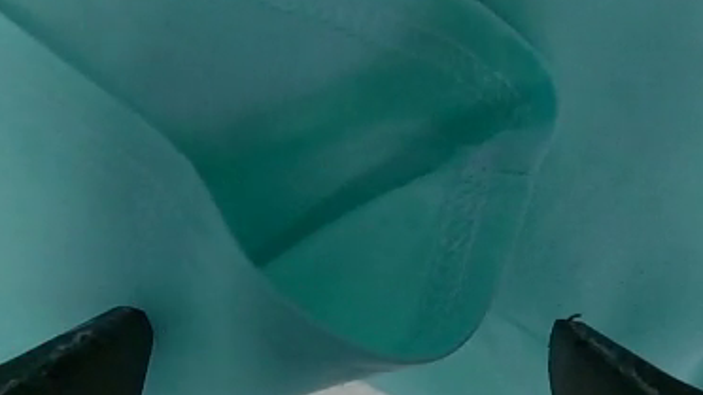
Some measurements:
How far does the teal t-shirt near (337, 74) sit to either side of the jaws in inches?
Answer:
Left by 0.1 inches
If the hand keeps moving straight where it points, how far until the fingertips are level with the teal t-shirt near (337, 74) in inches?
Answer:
Around 2.1 inches
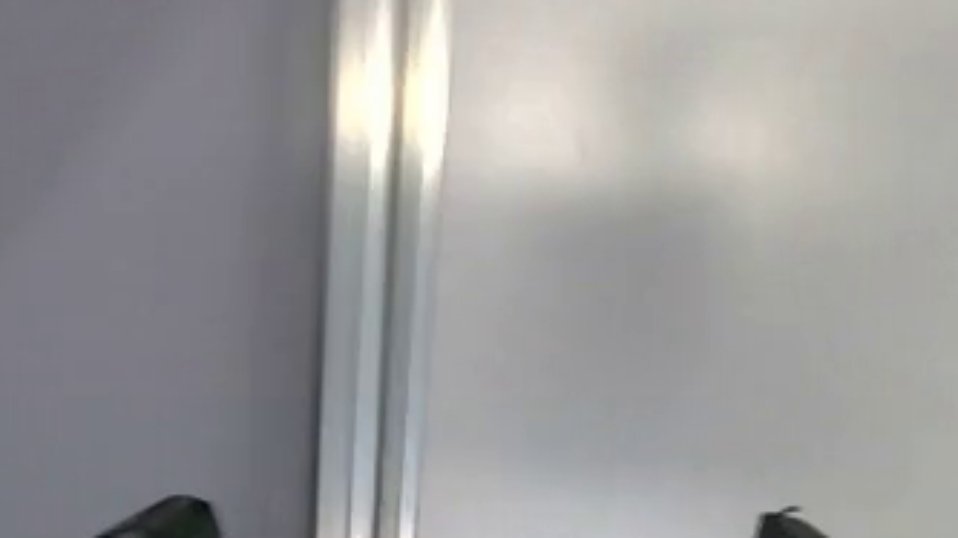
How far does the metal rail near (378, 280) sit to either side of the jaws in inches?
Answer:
Left by 1.8 inches
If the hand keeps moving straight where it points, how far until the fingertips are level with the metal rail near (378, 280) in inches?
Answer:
Around 7.8 inches
